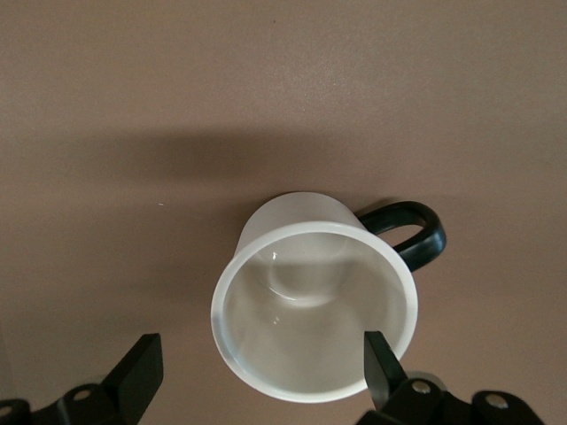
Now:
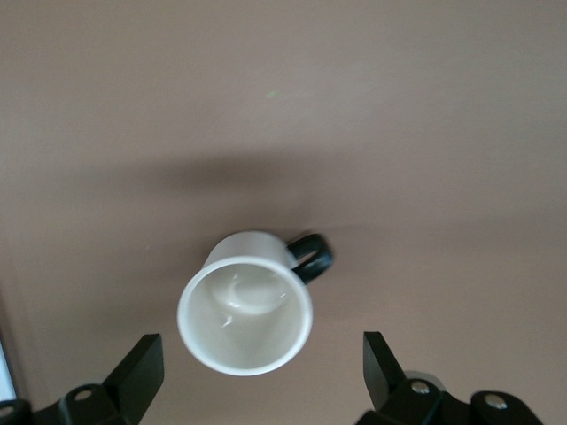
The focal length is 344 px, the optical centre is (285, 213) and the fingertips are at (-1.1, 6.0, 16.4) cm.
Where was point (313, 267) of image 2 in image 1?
[420, 250]
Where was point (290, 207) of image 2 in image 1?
[365, 164]
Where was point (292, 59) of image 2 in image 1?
out of view
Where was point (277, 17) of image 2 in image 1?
out of view
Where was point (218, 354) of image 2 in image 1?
[264, 369]
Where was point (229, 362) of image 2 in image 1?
[279, 382]
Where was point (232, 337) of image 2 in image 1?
[281, 346]
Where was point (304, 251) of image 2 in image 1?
[386, 225]
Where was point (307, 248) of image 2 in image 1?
[393, 221]
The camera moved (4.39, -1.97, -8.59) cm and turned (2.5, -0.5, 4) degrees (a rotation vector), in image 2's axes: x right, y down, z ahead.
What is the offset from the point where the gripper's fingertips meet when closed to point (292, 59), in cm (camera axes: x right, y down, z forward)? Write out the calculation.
In image 1: out of view, so can't triangulate
Depth ≈ 28.4 cm
Right of the camera = (x − centre x) × depth / focal length = (292 − 285) × 28.4 / 344 = 0.6 cm
Down from the camera = (y − centre y) × depth / focal length = (59 − 213) × 28.4 / 344 = -12.7 cm
From the fingertips = (right, down, depth) − fingertips = (0.6, -12.7, 28.4) − (-1.1, 6.0, 16.4) = (1.7, -18.7, 12.0) cm
Would the fingertips close on that exact spot? no
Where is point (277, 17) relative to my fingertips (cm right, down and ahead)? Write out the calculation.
In image 1: out of view, so can't triangulate
Depth ≈ 27.6 cm
Right of the camera ≈ -0.7 cm
Down from the camera ≈ -16.0 cm
From the fingertips = (right, down, depth) − fingertips = (-0.7, -16.0, 27.6) − (-1.1, 6.0, 16.4) = (0.4, -22.0, 11.2) cm
Would the fingertips close on that exact spot? no
